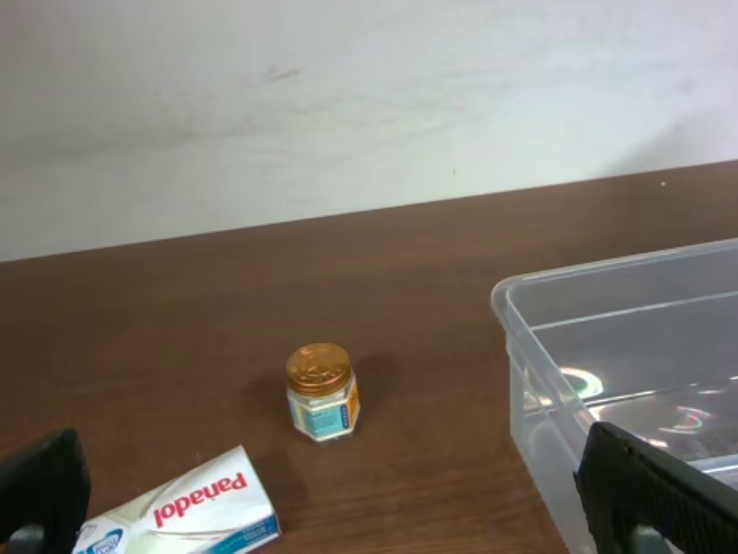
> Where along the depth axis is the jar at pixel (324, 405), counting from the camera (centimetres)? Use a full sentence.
The jar at pixel (324, 405) is at a depth of 30.7 cm.
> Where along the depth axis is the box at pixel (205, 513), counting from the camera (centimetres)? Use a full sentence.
The box at pixel (205, 513) is at a depth of 25.9 cm.
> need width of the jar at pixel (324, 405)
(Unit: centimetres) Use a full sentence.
A grasp on the jar at pixel (324, 405) requires a jaw opening of about 4.1 cm.
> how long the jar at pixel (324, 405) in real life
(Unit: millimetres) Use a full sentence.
The object referred to as the jar at pixel (324, 405) is roughly 61 mm long.
